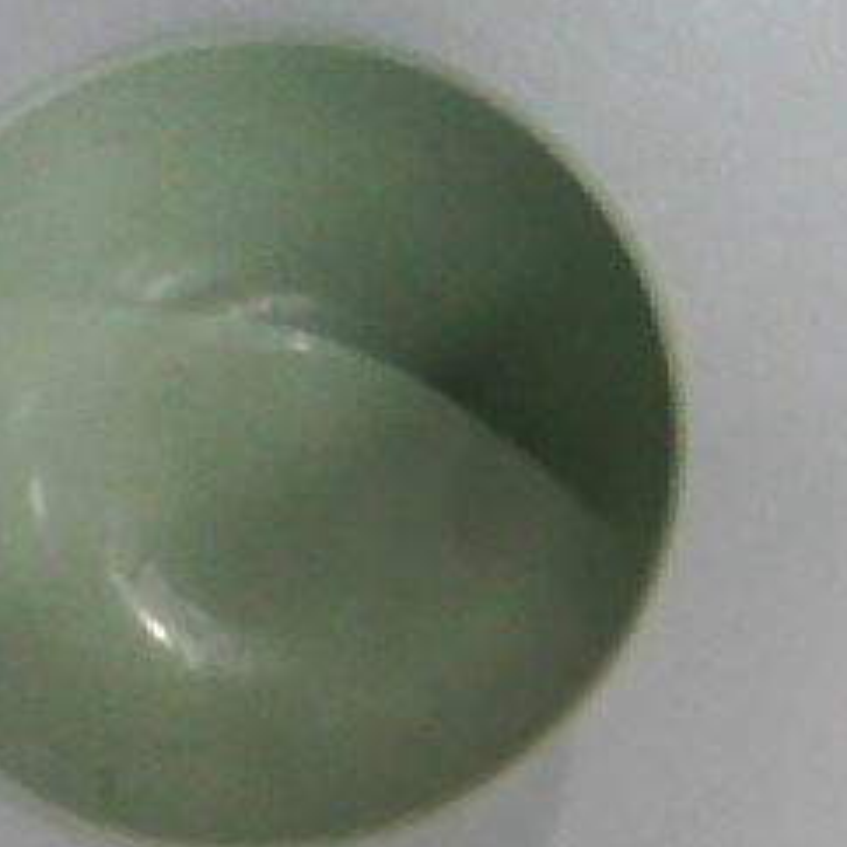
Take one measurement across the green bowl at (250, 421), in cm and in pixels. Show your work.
True span ≈ 12.7 cm
Edges: (248, 40), (248, 845)
Span in the image = 845 - 40 = 805 px
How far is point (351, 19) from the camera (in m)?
0.338
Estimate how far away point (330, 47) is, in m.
0.271
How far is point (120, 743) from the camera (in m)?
0.291
